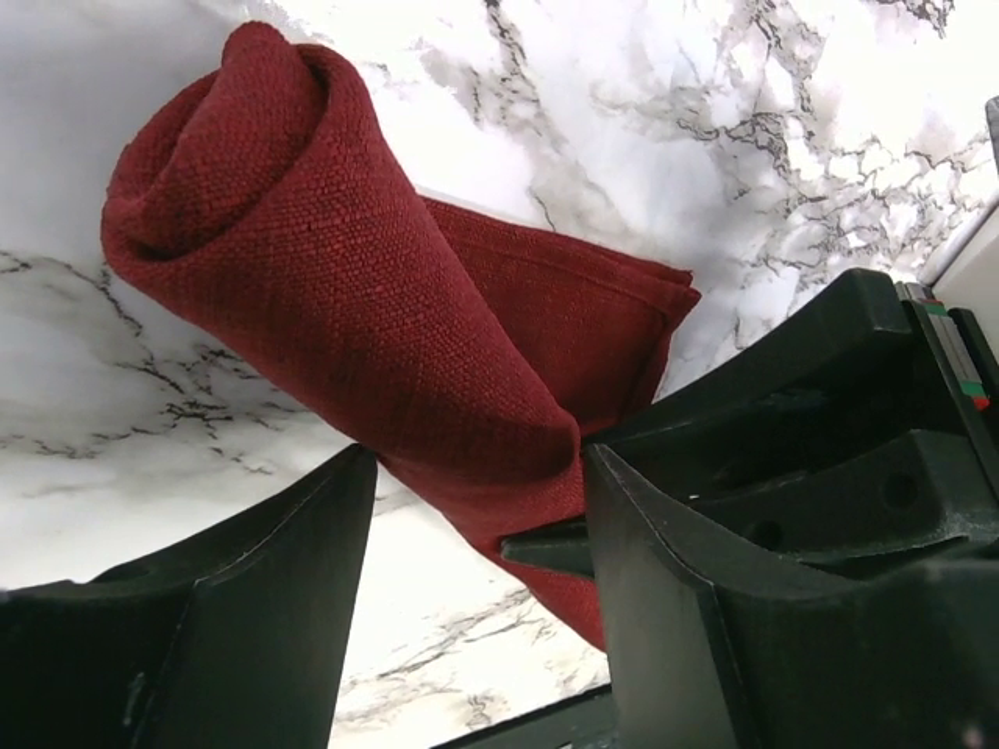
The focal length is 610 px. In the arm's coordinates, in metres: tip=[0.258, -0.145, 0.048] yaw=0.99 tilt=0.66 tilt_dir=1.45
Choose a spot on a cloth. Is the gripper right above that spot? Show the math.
Cloth: pixel (459, 339)
Where the gripper would land: (477, 458)
Error right in the image ≈ -0.006 m
Error up in the image ≈ 0.039 m
Image right, in the arm's axes = (cos(yaw), sin(yaw)) = (cos(0.99), sin(0.99)) = (0.549, 0.836)
Image up, in the arm's axes = (-sin(yaw), cos(yaw)) = (-0.836, 0.549)
Move = error right × image right + error up × image up = -0.006 × (0.549, 0.836) + 0.039 × (-0.836, 0.549) = (-0.036, 0.016) m
New position = tip + move = (0.258, -0.145) + (-0.036, 0.016) = (0.222, -0.129) m
Distance to move = √((-0.036)² + 0.016²) = 0.039 m
Lined up (within 0.02 m)? 0.039 ≥ 0.02, so no
